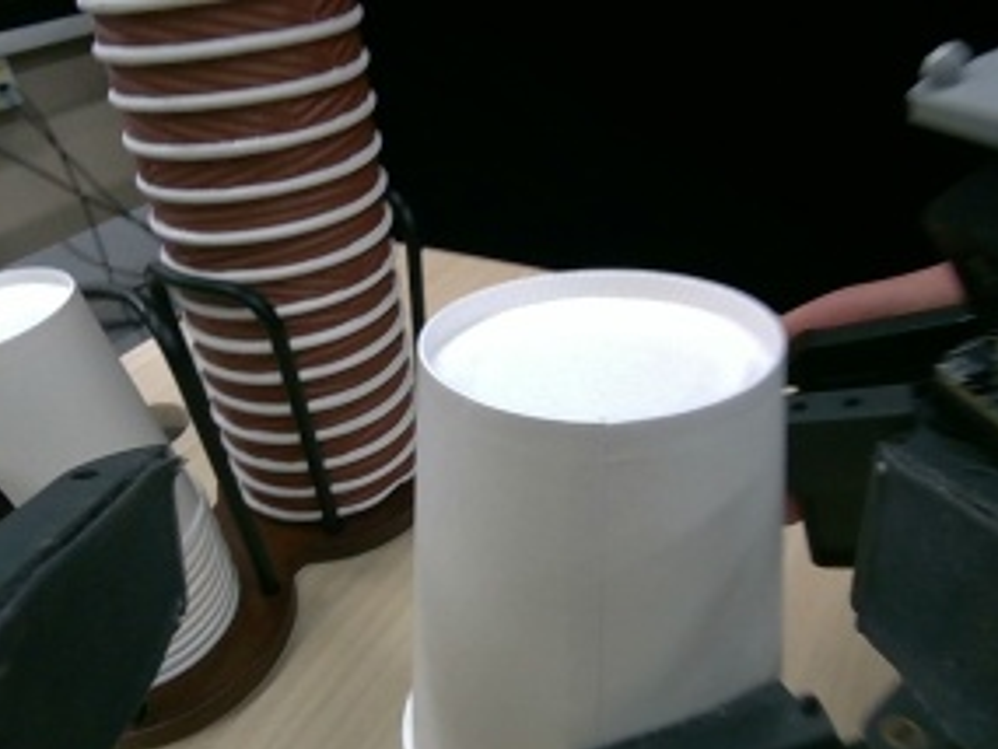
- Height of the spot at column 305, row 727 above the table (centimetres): 0.0
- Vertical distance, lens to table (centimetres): 23.7
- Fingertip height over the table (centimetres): 16.1
